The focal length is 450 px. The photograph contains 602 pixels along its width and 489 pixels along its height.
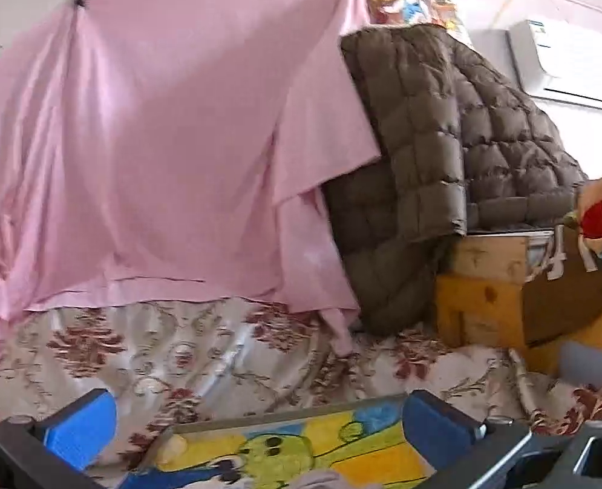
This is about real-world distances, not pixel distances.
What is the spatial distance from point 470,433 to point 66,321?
892 millimetres

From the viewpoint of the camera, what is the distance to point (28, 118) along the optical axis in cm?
110.4

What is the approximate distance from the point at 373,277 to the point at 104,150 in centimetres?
77.5

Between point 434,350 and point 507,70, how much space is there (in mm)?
1307

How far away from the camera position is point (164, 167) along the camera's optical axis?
45.61 inches

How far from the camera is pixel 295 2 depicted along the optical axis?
1.282 metres

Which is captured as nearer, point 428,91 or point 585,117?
point 428,91

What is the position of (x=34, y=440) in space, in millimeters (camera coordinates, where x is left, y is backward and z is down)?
(52, -71, 38)

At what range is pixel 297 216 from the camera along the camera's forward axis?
92.3cm

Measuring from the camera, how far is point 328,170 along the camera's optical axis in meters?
0.908

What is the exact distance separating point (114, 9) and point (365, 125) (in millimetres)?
923

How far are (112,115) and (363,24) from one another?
2.570ft

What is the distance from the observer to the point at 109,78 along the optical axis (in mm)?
1159

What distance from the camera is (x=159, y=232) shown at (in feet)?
3.678

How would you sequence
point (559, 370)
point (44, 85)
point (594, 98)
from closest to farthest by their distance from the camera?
point (559, 370) → point (44, 85) → point (594, 98)

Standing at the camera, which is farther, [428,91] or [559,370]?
[428,91]

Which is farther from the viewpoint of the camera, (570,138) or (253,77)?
(570,138)

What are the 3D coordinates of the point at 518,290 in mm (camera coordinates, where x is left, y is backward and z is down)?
(-309, -583, 59)

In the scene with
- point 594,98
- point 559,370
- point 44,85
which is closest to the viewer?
point 559,370

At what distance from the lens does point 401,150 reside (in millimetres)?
812

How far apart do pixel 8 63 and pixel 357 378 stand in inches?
53.53

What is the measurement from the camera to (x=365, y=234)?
2.988 feet

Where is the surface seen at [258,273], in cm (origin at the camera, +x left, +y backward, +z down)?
(10.8, -113.2, 7.2)
